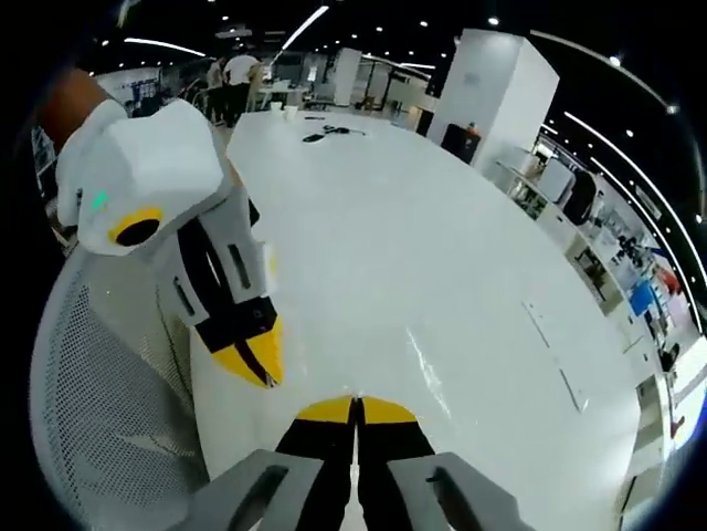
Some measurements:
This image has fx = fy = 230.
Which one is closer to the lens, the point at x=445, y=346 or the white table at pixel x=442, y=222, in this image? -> The point at x=445, y=346.
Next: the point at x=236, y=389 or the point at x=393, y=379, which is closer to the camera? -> The point at x=236, y=389.
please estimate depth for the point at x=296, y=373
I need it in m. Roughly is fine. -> About 0.23 m.
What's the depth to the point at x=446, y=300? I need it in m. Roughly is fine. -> About 0.35 m.
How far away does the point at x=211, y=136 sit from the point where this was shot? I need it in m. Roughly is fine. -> About 0.08 m.
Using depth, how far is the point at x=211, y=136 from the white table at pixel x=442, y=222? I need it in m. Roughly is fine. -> About 0.52 m.
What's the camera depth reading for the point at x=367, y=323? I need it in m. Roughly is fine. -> About 0.30 m.
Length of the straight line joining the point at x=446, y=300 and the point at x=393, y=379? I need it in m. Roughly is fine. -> About 0.17 m.
